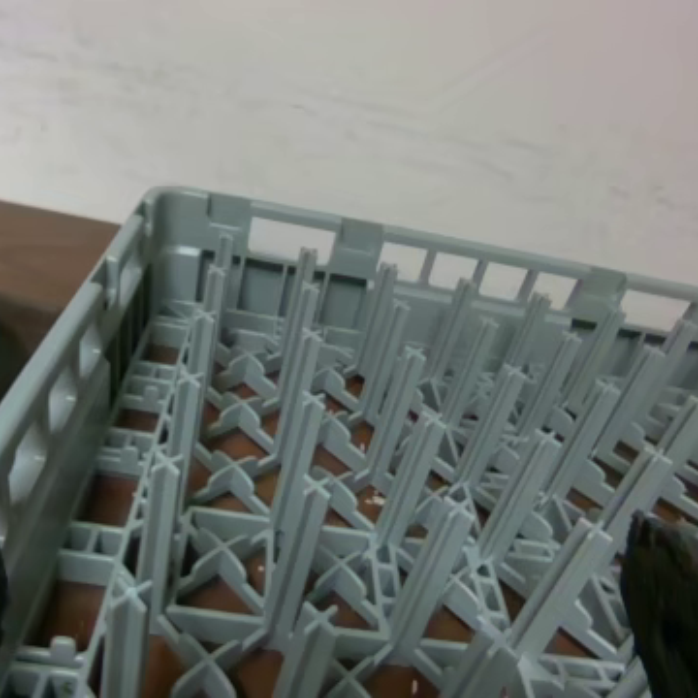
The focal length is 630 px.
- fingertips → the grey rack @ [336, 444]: 27.8 centimeters
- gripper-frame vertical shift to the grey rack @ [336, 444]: down 13.6 centimeters
